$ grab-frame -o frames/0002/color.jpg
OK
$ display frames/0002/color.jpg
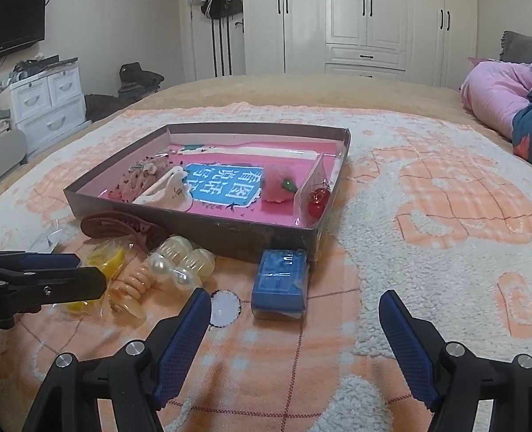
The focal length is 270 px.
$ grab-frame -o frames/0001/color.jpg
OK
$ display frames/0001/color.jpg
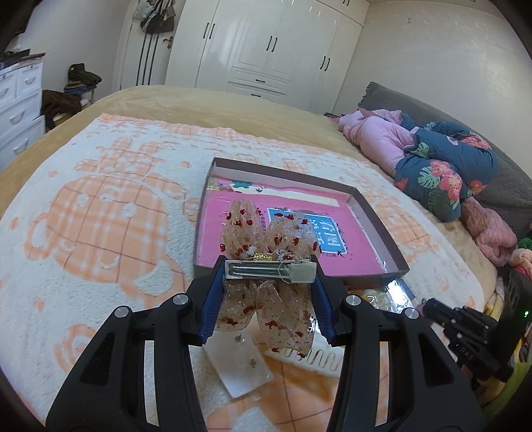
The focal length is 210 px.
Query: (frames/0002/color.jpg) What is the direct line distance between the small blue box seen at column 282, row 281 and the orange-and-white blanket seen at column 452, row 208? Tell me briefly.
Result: approx 208 millimeters
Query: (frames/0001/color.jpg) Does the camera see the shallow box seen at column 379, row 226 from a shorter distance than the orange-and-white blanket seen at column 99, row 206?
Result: no
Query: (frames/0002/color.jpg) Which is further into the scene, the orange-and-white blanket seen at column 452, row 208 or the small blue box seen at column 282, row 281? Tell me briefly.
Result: Probably the orange-and-white blanket.
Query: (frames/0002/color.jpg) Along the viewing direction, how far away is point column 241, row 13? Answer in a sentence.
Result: Its depth is about 2522 millimeters.
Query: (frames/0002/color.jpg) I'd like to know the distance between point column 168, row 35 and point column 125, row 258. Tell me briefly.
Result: 3399 millimeters or so.
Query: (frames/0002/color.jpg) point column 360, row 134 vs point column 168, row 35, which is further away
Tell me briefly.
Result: Looks like point column 168, row 35.
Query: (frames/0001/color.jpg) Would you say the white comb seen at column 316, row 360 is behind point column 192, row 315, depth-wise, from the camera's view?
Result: yes
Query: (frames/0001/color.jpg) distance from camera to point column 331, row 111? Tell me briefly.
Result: Roughly 2687 millimeters from the viewpoint.
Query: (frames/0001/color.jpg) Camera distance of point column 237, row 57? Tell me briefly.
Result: Roughly 1967 millimeters.
